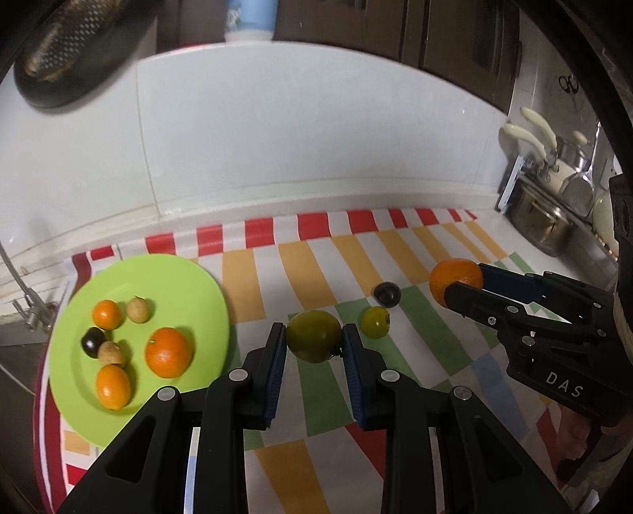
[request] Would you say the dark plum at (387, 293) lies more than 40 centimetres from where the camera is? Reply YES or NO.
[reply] NO.
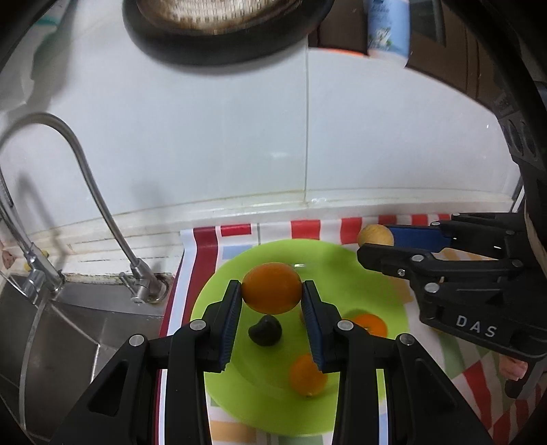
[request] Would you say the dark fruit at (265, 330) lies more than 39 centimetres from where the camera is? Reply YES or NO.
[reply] NO.
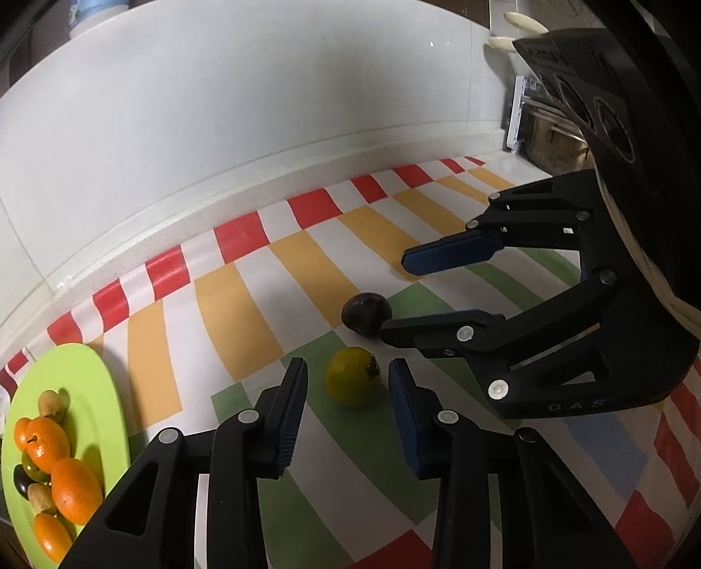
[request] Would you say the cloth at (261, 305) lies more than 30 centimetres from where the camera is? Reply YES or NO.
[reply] NO.
